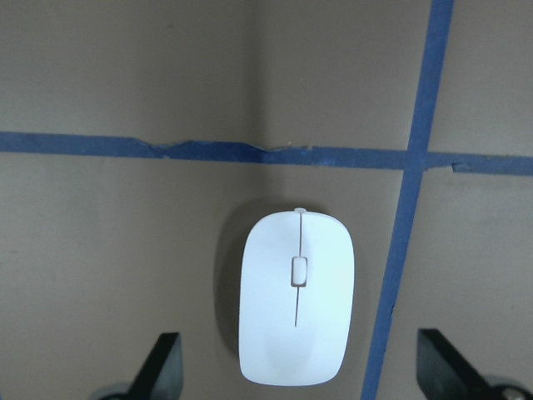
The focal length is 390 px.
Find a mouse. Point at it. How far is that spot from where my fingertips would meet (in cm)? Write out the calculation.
Where the fingertips would meet: at (297, 342), depth ~ 16.0 cm
Mouse: at (298, 258), depth ~ 18.3 cm
Forward = object depth - fingertip depth = 18.3 - 16.0 = 2.3 cm
Right of the fingertips ~ 0.2 cm
Down from the fingertips ~ -3.1 cm
Distance = sqrt(forward**2 + right**2 + down**2) = sqrt(2.3**2 + 0.2**2 + (-3.1)**2) = 3.9 cm
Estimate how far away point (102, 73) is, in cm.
17.1
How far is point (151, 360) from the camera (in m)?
0.124
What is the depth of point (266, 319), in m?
0.191
